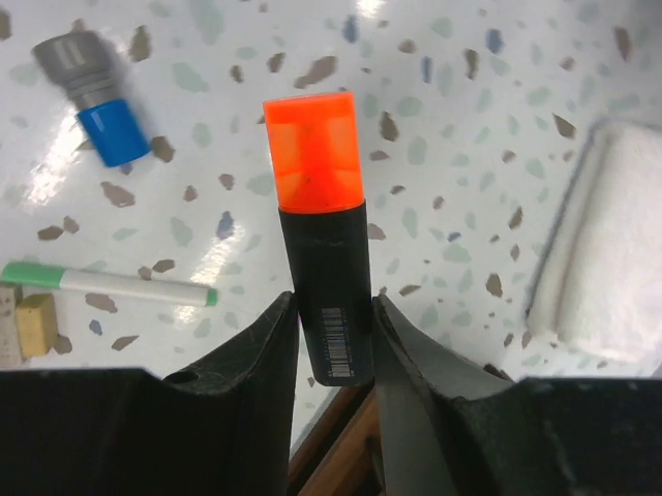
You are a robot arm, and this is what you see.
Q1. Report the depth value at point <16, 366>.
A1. approx. 0.254m

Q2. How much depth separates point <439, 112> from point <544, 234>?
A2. approx. 0.056m

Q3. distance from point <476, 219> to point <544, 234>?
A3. approx. 0.069m

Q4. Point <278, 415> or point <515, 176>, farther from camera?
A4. point <515, 176>

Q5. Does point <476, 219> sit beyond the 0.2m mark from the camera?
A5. yes

